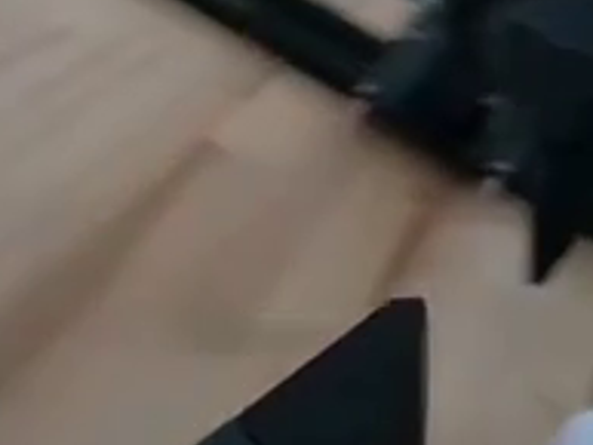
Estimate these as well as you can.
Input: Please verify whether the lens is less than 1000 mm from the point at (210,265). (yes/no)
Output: Yes
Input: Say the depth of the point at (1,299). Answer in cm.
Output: About 49.6 cm
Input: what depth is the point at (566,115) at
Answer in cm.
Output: About 31.6 cm
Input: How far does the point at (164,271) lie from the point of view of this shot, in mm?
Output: About 542 mm
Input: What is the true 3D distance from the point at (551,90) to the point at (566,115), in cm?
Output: About 1.0 cm
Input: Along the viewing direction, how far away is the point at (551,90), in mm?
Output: About 318 mm
